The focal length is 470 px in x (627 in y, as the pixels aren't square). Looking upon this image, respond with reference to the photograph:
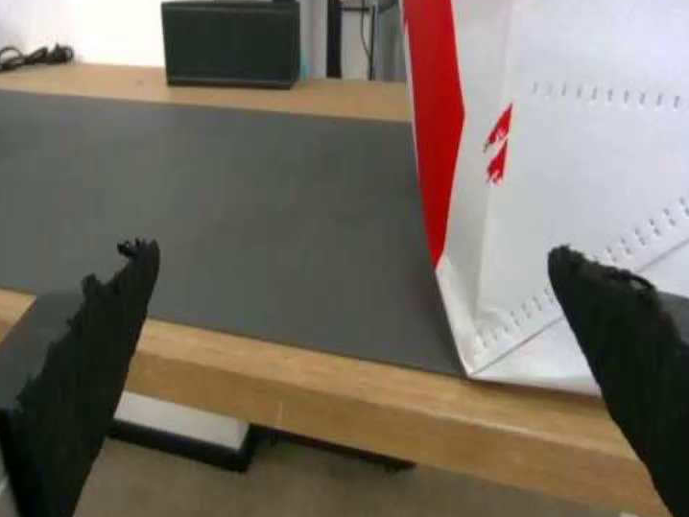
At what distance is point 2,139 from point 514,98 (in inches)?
21.30

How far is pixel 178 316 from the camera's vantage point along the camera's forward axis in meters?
0.244

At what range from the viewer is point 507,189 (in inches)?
7.37

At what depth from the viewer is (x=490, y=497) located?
1.240 meters

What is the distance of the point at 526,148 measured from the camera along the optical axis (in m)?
0.182

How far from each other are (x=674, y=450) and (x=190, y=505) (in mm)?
1233

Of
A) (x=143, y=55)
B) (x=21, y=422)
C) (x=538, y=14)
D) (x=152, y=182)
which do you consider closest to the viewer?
(x=21, y=422)

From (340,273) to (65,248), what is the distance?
18.6 cm

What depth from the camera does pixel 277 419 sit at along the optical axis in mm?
218

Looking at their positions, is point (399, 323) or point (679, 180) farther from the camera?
point (399, 323)

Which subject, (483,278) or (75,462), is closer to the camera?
(75,462)

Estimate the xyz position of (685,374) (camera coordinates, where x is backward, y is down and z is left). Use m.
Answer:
(-0.085, 0.015, -0.059)

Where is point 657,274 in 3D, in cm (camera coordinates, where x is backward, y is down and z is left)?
(-18.0, 0.5, -11.6)

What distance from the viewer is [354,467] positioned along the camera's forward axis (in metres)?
1.270

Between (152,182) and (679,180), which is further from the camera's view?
(152,182)

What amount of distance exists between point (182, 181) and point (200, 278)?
0.150 meters

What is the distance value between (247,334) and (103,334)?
13.5 cm

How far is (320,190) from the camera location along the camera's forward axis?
39.5 cm

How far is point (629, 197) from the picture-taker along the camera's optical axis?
0.177m

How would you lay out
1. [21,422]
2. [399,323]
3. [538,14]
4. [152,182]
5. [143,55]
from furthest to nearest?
[143,55], [152,182], [399,323], [538,14], [21,422]

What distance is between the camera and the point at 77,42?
922mm

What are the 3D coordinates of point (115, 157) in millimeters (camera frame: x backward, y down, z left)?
(-449, -75, 227)

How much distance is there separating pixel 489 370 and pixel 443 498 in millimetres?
1133
